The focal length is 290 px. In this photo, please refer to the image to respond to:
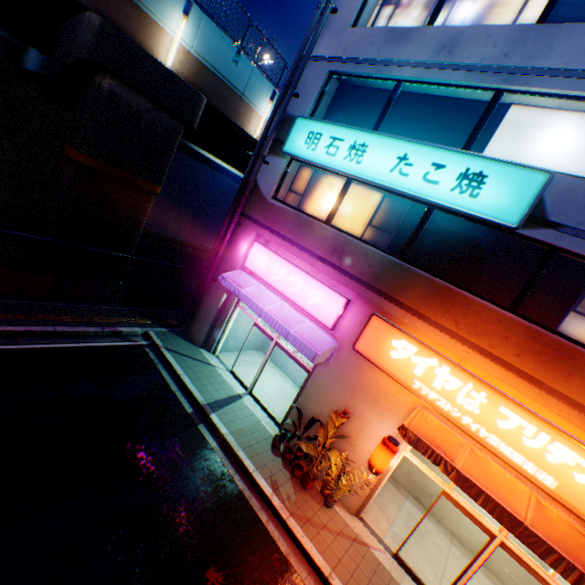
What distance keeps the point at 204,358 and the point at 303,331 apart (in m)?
4.86

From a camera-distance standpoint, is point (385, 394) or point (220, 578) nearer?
point (220, 578)

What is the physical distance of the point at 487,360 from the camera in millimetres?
6504

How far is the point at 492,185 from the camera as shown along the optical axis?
22.1 feet

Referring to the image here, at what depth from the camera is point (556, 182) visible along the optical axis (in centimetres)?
615

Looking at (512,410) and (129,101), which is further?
(129,101)

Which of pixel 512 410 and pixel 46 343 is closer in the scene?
pixel 512 410

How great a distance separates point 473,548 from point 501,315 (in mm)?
7814

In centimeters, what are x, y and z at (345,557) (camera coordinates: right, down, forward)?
(127, 630, 696)

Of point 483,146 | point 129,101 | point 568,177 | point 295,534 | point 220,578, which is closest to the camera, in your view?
point 220,578

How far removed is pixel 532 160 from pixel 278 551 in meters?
10.8

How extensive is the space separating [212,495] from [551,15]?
14157 mm

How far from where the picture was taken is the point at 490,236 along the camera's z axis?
7289 mm

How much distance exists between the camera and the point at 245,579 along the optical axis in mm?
5797

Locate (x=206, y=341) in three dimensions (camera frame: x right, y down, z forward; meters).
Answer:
(-3.65, 2.07, 12.38)

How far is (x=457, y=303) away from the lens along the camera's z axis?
6.97 meters

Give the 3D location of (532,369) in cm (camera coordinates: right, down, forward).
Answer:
(496, 160, 605)

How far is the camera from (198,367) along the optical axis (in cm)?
1102

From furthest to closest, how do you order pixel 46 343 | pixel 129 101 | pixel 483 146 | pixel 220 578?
pixel 129 101 > pixel 46 343 > pixel 483 146 > pixel 220 578

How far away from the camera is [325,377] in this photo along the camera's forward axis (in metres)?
9.08

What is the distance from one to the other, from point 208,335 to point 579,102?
12867 mm

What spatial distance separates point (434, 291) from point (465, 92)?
536 centimetres

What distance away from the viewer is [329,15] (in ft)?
33.4
